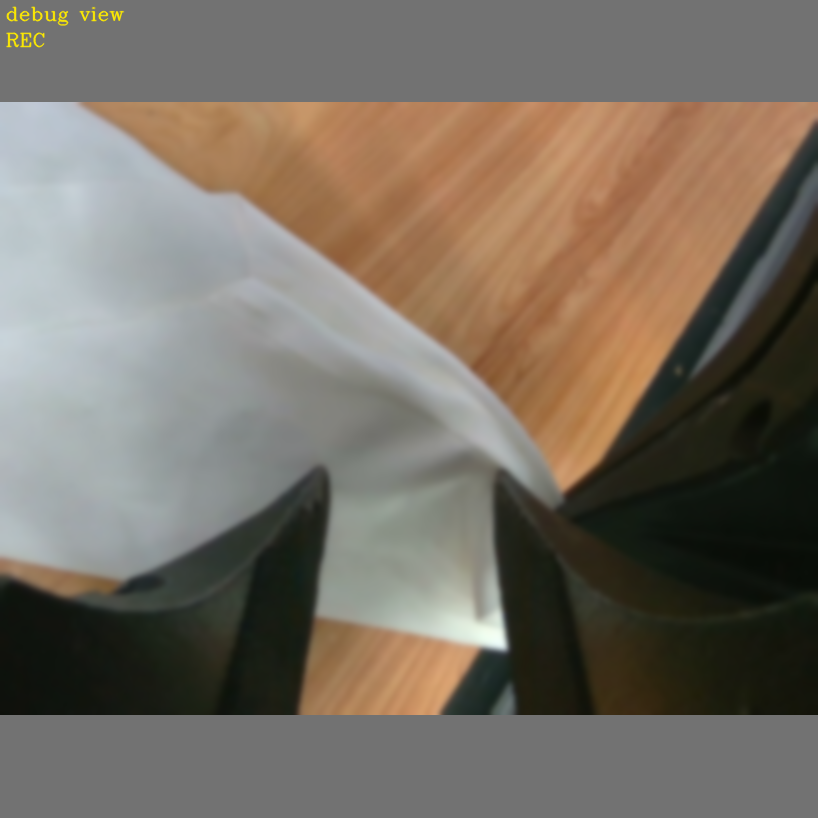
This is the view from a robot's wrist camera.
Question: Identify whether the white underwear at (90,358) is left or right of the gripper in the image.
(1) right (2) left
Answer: (2)

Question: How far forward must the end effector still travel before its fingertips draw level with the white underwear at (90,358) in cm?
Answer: 0.8 cm

